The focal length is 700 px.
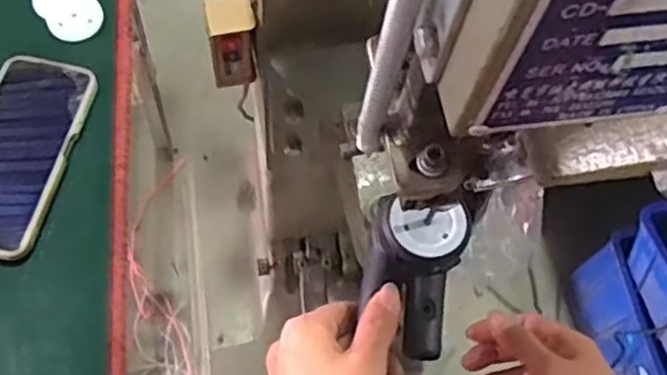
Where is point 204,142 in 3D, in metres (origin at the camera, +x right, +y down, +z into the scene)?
(-0.297, -0.104, 1.601)

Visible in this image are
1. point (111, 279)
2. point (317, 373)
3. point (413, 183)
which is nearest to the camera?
point (413, 183)

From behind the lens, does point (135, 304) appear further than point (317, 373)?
Yes

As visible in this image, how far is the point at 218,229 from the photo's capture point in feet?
4.521

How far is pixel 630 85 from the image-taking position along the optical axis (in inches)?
8.90

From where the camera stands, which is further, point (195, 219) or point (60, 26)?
point (195, 219)

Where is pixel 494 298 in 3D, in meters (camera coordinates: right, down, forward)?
(0.319, 0.220, 1.427)

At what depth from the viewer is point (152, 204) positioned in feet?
4.907

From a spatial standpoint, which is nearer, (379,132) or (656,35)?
(656,35)

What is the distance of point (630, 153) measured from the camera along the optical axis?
0.294m

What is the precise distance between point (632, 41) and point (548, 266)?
4.363 feet

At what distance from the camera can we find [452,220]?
44.5 centimetres

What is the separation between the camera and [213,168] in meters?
1.453

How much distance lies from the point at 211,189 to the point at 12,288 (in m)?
0.928

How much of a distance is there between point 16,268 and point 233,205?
0.904 metres

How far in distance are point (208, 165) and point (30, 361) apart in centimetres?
98.7

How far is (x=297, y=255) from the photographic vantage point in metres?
1.243

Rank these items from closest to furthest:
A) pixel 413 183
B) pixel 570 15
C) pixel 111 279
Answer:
pixel 570 15, pixel 413 183, pixel 111 279

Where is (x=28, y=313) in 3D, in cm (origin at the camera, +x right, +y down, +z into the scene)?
(-21.9, 9.0, 49.7)

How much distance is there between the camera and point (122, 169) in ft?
1.843

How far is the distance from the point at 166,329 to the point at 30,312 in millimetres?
907

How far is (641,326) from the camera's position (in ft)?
3.940
